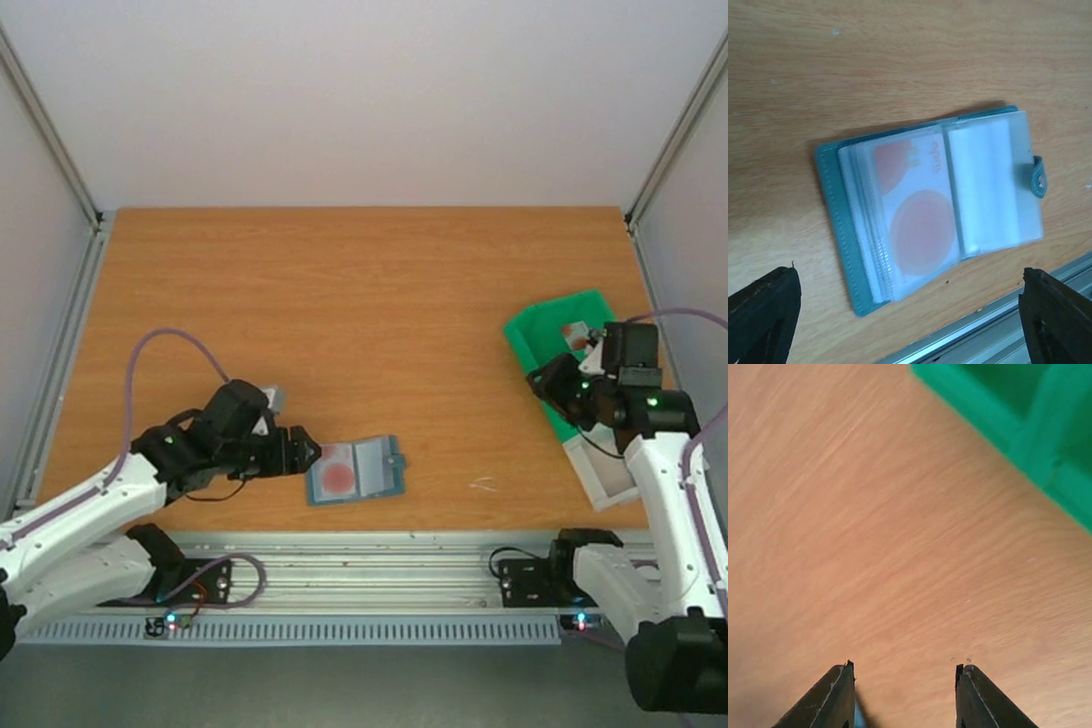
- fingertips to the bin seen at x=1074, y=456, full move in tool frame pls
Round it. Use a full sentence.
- The gripper-frame move from the fingertips to the bin seen at x=1074, y=456 is 9 centimeters right, 5 centimeters up and 11 centimeters forward.
